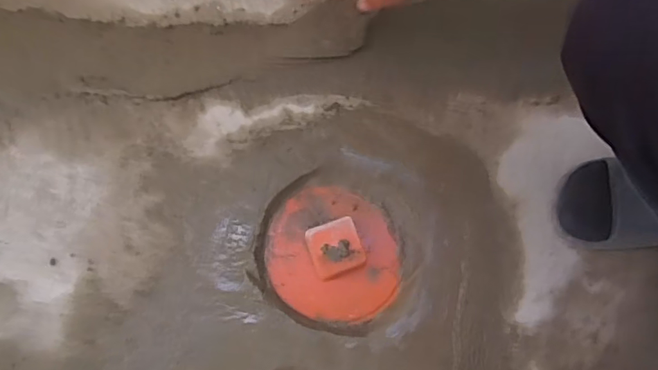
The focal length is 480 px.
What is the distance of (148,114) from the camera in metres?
0.590

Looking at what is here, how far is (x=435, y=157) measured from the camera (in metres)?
0.588

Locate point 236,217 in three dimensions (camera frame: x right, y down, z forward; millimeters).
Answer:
(-108, 38, 561)

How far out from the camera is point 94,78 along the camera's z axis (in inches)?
23.63

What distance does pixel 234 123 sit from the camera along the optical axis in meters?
0.594

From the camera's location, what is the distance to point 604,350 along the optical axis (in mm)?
545

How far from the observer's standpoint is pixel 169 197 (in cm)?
56.8

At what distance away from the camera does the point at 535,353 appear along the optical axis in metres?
0.534

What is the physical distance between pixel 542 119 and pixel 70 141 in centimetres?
58.8

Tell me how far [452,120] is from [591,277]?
0.816ft

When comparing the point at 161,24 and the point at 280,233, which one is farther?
the point at 161,24

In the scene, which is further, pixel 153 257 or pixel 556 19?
pixel 556 19

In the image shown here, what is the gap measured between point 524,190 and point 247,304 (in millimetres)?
356

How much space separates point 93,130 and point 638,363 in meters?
0.692

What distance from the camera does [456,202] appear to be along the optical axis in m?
0.575

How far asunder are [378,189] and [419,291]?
5.05 inches

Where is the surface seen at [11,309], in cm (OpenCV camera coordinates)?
(-35.0, 13.7, 53.0)

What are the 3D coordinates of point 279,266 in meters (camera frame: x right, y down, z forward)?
(-0.058, 0.095, 0.558)

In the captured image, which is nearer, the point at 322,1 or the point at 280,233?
the point at 280,233

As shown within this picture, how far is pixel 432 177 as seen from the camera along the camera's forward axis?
1.902 ft

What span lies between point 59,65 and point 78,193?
171 mm
